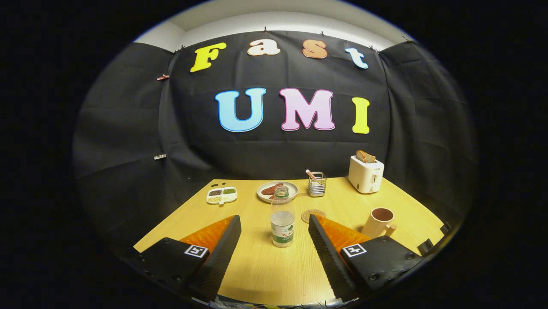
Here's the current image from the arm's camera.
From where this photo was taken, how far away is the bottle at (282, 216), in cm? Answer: About 28.9 cm.
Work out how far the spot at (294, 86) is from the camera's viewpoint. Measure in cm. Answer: About 77.1 cm.
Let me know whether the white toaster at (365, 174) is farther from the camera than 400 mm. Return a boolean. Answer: True
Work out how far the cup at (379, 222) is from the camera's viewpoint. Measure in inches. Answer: About 10.4 in.
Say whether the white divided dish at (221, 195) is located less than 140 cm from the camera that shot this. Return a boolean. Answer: True
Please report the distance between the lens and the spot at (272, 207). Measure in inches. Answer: About 11.6 in.
